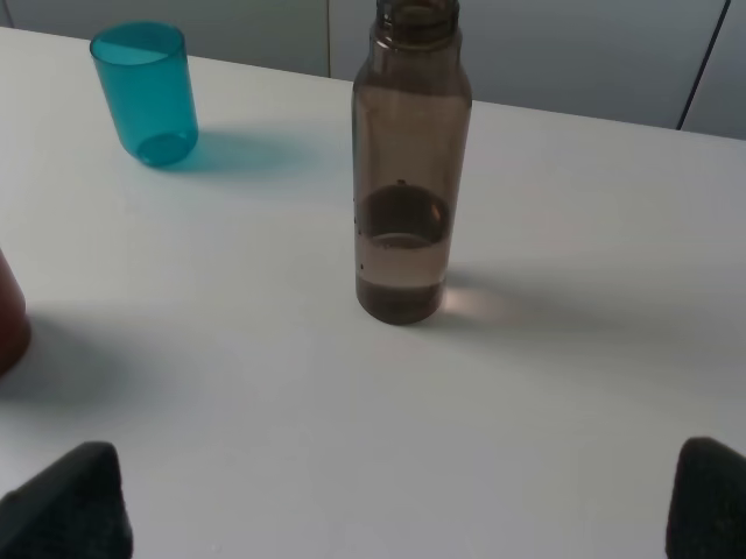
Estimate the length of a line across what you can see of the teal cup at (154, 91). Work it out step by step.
Actual span ≈ 6.4 cm
Edge pixels: (108, 106), (189, 80)
Apparent span = √((189 - 108)² + (106 - 80)²) = 85 px
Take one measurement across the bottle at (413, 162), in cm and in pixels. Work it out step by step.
Actual span ≈ 5.9 cm
Edge pixels: (353, 162), (462, 162)
Apparent span = 462 - 353 = 109 px
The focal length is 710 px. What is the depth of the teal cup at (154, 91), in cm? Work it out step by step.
Distance = focal length × actual span / apparent span = 710 × 6.4 / 85 = 53.5 cm
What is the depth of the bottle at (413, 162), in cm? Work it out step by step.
Distance = focal length × actual span / apparent span = 710 × 5.9 / 109 = 38.4 cm
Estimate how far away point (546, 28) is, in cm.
75.7
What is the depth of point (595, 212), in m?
0.566
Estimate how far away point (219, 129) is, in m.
0.620
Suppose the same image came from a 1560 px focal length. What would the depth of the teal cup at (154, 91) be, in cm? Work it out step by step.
Distance = focal length × actual span / apparent span = 1560 × 6.4 / 85 = 117.5 cm
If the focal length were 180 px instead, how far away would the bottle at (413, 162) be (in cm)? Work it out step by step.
Distance = focal length × actual span / apparent span = 180 × 5.9 / 109 = 9.7 cm
